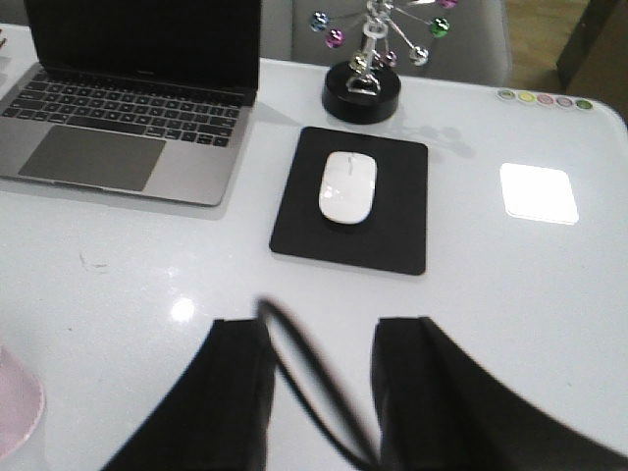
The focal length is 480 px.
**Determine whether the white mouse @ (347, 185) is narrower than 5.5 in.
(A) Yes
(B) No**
A

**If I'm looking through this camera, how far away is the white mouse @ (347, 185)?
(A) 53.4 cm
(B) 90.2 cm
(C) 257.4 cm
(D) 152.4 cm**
A

